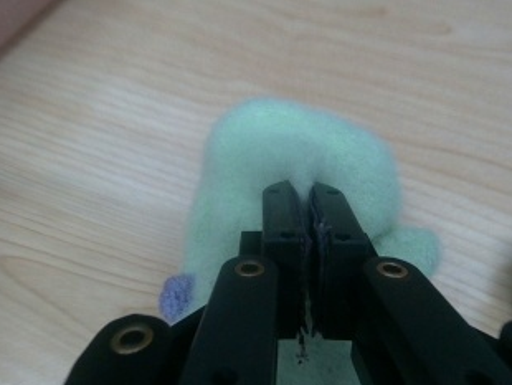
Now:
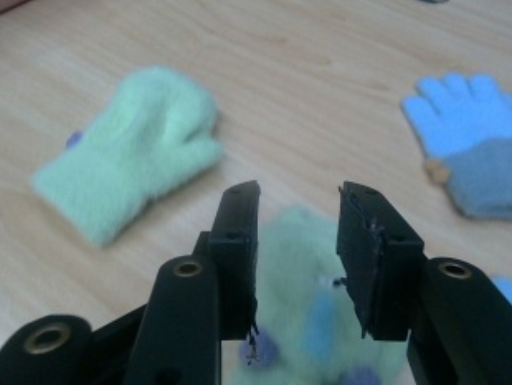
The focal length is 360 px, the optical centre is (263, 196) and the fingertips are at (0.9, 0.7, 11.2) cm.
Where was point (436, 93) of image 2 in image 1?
out of view
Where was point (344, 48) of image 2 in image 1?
[457, 8]
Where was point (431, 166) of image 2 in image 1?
out of view
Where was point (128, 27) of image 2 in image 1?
[185, 30]
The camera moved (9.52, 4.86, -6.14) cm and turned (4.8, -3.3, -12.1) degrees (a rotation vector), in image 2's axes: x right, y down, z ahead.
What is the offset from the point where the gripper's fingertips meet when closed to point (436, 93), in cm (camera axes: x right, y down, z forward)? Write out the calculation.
Match in image 1: out of view, so can't triangulate
Depth by eye: about 26.4 cm
Right of the camera = (x - centre x) * depth / focal length = (436 - 263) * 26.4 / 360 = 12.7 cm
Down from the camera = (y - centre y) * depth / focal length = (93 - 196) * 26.4 / 360 = -7.6 cm
Offset = (right, down, depth) - fingertips = (12.7, -7.6, 26.4) - (0.9, 0.7, 11.2) = (11.8, -8.3, 15.2) cm
Between the fingers? no
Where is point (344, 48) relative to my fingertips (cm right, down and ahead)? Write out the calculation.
Match in image 1: (457, 8)
Lens distortion: small
Corrected for the turn = (457, 8) rotated by (-4.8, 3.3, 12.1) degrees = (510, 85)
Parallax in x = 510 - 344 = 166 px
Pixels from centre = 510 - 263 = 247 px
Depth = (focal length * move right - pixels from centre * move ahead) / parallax = (360 * 9.52 - 247 * (-6.14)) / 166 = (3427.2 - (-1516.58)) / 166 = 4943.78 / 166 = 29.8 cm
Right of the camera = (x - centre x) * depth / focal length = (344 - 263) * 29.8 / 360 = 6.7 cm
Down from the camera = (y - centre y) * depth / focal length = (48 - 196) * 29.8 / 360 = -12.3 cm
Offset = (right, down, depth) - fingertips = (6.7, -12.3, 29.8) - (0.9, 0.7, 11.2) = (5.8, -13.0, 18.6) cm
Between the fingers? no
